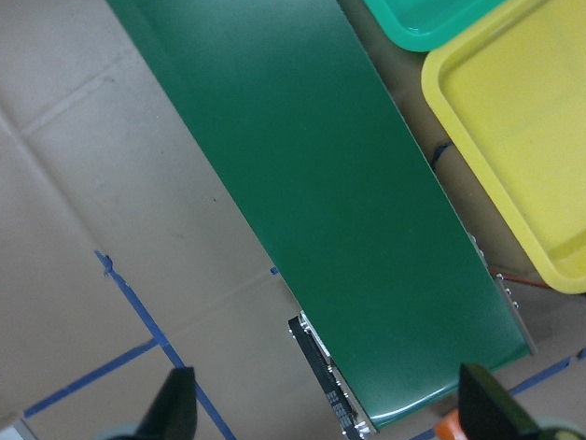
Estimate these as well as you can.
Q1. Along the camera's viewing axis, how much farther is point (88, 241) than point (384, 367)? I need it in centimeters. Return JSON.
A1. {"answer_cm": 6.5}

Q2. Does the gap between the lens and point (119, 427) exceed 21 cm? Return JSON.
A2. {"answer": true}

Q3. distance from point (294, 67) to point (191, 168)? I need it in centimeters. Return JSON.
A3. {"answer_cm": 14.8}

